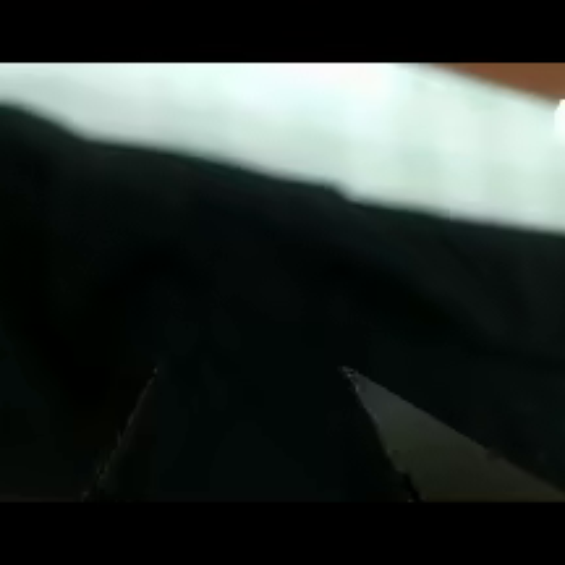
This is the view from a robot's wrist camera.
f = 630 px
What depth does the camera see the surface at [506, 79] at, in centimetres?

44.9

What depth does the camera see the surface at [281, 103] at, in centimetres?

33.3

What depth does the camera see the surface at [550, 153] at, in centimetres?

47.0

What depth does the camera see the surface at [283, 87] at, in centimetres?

33.5

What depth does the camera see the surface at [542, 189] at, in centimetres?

45.8

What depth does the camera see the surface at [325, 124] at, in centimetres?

34.8

